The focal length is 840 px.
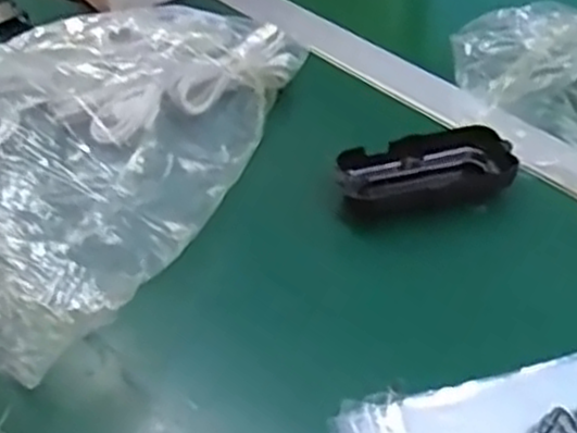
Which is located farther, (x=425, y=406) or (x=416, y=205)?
(x=416, y=205)

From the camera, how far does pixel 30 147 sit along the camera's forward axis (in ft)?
1.47

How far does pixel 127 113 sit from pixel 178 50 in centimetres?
5.6

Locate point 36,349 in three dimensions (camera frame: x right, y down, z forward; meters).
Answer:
(-0.131, 0.069, 0.435)

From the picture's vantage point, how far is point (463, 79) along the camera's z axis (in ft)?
2.03

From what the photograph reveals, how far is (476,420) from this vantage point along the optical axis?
0.42 metres

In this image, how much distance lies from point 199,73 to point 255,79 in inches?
1.66

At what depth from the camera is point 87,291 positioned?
1.363ft

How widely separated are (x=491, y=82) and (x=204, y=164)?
21.7 cm

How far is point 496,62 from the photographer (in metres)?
0.61

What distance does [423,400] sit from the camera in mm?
425

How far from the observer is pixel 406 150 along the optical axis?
54.9 centimetres

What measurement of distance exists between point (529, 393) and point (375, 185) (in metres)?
0.17

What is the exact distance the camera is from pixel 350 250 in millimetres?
546

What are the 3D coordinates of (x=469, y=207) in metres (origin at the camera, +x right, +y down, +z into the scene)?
(0.115, -0.006, 0.532)

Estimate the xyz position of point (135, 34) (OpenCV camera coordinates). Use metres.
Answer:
(-0.103, -0.122, 0.568)

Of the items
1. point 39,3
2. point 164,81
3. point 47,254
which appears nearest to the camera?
point 47,254

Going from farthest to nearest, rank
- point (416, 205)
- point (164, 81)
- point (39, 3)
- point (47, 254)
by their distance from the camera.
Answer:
point (39, 3) > point (164, 81) > point (416, 205) > point (47, 254)

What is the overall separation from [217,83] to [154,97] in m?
0.05

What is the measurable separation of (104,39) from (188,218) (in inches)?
5.39

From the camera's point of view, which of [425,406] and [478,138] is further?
[478,138]

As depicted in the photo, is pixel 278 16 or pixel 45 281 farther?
pixel 278 16

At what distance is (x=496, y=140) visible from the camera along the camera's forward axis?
1.788 feet
